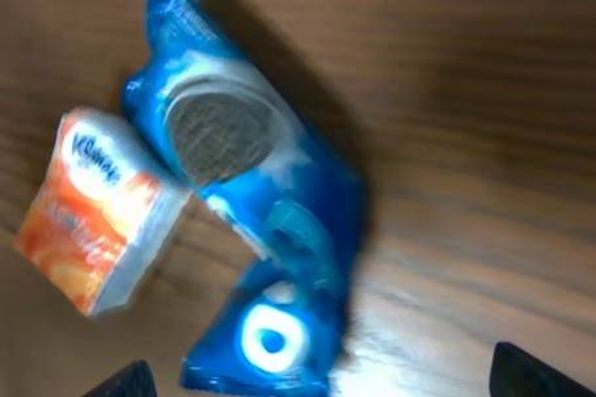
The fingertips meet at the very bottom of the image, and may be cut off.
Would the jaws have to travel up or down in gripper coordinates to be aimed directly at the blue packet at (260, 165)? Up
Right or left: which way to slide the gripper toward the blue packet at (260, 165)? Left
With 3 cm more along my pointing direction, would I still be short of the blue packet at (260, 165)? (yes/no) Yes
